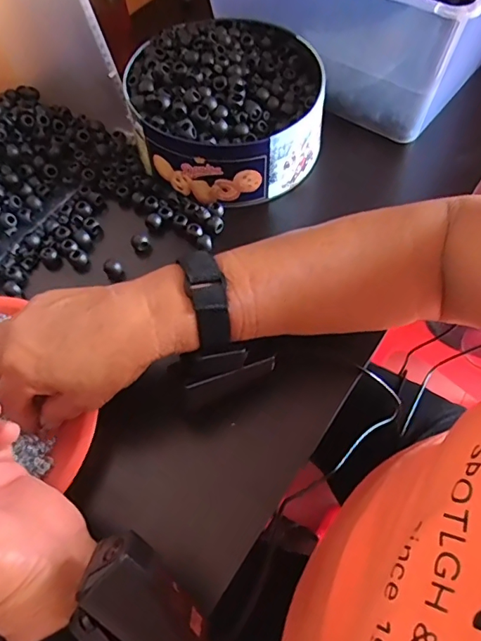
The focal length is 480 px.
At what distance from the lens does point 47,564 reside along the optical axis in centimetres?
23.4

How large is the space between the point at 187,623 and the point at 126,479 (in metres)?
0.166

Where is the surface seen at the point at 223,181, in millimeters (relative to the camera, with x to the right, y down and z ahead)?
(-15, -125, 433)

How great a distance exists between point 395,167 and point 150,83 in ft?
0.893

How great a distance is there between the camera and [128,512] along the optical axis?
37.3 cm

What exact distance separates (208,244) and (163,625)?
296 mm

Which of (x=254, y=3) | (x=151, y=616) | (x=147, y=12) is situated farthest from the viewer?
(x=147, y=12)

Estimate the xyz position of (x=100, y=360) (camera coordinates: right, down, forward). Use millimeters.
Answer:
(-85, 24, 292)

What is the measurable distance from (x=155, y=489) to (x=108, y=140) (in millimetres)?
338

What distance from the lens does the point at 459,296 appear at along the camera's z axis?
31.2 centimetres

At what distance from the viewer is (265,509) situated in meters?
0.388

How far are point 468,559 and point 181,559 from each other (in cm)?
23.1

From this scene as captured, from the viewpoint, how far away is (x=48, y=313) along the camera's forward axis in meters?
0.302

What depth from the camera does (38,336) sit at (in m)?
0.291

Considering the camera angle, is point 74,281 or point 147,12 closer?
point 74,281

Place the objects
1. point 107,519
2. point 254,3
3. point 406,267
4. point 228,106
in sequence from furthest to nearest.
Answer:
1. point 254,3
2. point 228,106
3. point 107,519
4. point 406,267

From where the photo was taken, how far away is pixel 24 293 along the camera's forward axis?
43.8 cm

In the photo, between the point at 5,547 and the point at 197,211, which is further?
the point at 197,211

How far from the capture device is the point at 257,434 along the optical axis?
39.5 cm

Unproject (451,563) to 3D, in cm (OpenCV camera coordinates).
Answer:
(9.5, 10.9, 21.7)

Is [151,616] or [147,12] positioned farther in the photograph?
[147,12]

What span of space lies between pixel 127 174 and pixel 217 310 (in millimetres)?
242

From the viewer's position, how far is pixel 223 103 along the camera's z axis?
0.425 m
